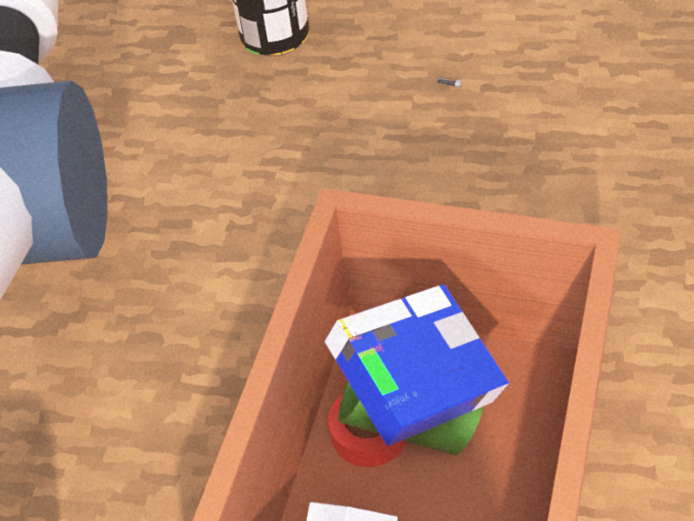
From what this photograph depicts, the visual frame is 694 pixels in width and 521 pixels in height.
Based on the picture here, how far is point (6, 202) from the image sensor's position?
0.59 m

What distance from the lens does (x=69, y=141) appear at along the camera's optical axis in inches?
24.97

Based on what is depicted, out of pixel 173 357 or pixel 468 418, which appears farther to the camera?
pixel 173 357

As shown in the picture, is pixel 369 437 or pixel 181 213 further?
pixel 181 213

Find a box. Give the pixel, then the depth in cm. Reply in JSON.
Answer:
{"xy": [415, 363], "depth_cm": 67.9}

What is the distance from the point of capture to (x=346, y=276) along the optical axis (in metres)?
0.82

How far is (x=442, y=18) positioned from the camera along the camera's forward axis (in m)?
1.07

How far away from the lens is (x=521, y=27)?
1.05 m

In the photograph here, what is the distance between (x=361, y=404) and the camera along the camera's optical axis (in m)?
0.71

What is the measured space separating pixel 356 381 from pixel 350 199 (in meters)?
0.14

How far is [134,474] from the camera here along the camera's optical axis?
780 millimetres

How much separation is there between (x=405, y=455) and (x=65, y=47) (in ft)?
1.84

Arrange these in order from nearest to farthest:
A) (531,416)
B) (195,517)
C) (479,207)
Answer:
1. (195,517)
2. (531,416)
3. (479,207)

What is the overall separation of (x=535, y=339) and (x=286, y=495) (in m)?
0.21

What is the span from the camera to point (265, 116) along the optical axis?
39.52 inches

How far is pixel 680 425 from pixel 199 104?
50.5 cm

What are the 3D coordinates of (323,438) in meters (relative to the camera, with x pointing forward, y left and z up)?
(0.782, 0.016, -0.122)

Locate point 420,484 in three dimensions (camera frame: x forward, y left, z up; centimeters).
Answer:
(75.2, -4.8, -14.8)
